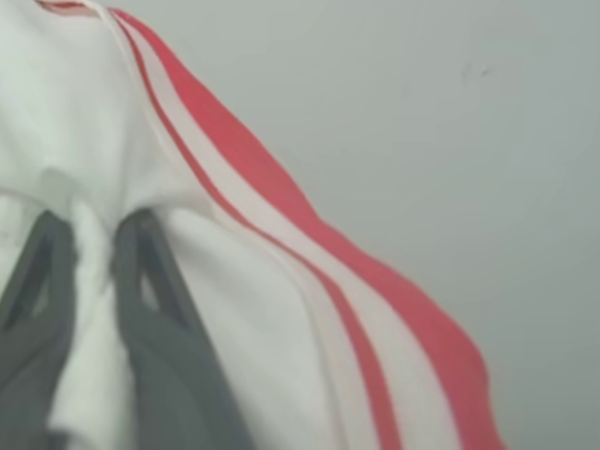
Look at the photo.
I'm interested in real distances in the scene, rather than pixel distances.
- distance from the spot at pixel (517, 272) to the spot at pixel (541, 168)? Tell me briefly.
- Roughly 82 millimetres.
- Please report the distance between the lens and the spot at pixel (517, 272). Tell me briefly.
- Estimated at 558 millimetres.
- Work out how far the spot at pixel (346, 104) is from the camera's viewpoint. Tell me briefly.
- I'd estimate 506 millimetres.
